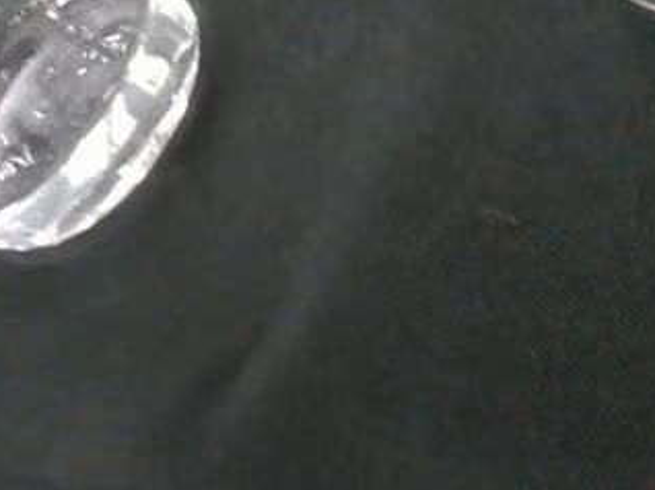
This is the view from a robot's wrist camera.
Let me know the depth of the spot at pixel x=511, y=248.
Somewhere near 169 millimetres.
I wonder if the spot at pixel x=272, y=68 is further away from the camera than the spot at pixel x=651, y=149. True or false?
true
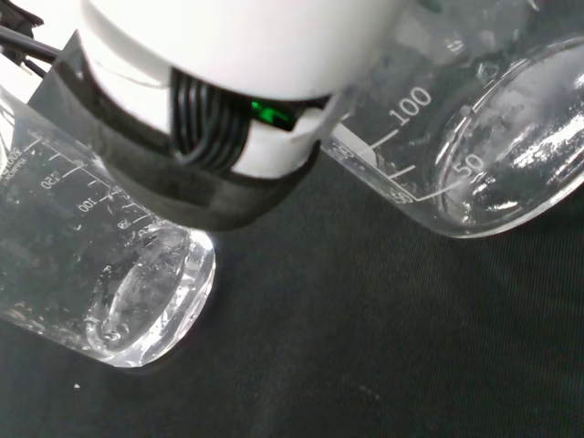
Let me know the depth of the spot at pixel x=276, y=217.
Somewhere near 210 millimetres.
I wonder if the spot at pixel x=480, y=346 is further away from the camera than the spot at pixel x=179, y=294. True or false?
false
